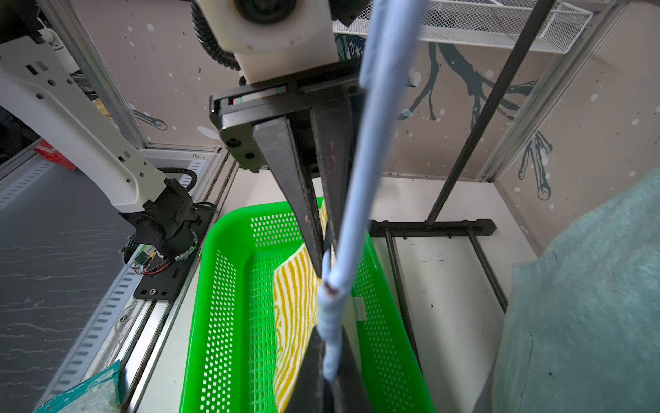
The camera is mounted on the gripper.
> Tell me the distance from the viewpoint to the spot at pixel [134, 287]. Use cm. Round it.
42
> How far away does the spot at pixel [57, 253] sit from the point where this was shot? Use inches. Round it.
18
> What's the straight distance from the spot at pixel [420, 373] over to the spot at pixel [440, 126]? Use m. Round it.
0.54
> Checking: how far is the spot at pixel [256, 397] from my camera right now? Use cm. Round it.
33
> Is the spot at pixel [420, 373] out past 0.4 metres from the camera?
No
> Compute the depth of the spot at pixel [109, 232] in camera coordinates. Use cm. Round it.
48
